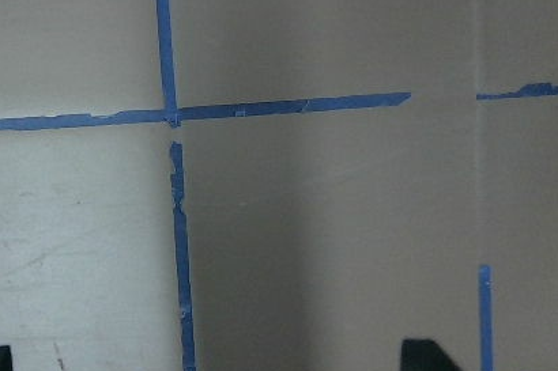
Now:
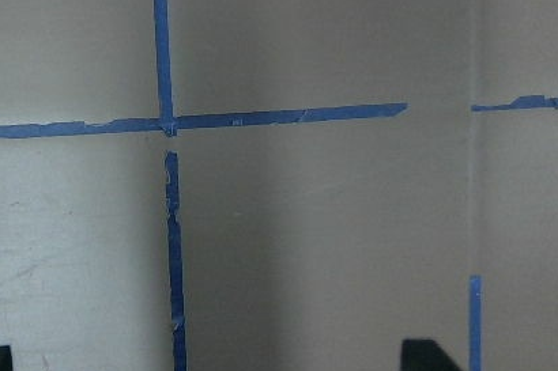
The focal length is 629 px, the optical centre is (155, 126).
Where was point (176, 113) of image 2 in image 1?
[179, 104]
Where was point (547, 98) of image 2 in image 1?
[554, 86]
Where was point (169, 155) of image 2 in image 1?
[174, 146]
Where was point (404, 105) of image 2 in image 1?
[407, 94]
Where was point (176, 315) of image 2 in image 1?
[183, 304]
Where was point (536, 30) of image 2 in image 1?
[541, 17]
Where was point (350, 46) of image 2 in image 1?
[352, 36]
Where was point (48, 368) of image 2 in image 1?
[59, 355]
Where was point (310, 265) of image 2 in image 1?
[316, 254]
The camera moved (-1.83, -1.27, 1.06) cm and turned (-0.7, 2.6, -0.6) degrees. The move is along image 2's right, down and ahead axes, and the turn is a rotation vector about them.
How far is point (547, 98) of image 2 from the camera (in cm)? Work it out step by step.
In image 1: (554, 86)
Lens distortion: small
With the camera's turn undone = (554, 86) rotated by (0.7, -2.6, 0.6) degrees = (516, 83)
Shift in x = 516 - 547 = -31 px
Pixels from centre = 516 - 155 = 361 px
Depth = (focal length · move right - pixels from centre · move ahead) / shift = (629 · (-1.83) - 361 · 1.06) / (-31) = (-1151.07 - 382.66) / (-31) = -1533.73 / (-31) = 49.5 cm
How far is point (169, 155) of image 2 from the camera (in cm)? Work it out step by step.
In image 1: (174, 146)
Lens distortion: small
With the camera's turn undone = (174, 146) rotated by (0.7, -2.6, 0.6) degrees = (145, 138)
Shift in x = 145 - 169 = -24 px
Pixels from centre = 145 - 155 = -10 px
Depth = (focal length · move right - pixels from centre · move ahead) / shift = (629 · (-1.83) - (-10) · 1.06) / (-24) = (-1151.07 - (-10.6)) / (-24) = -1140.47 / (-24) = 47.5 cm
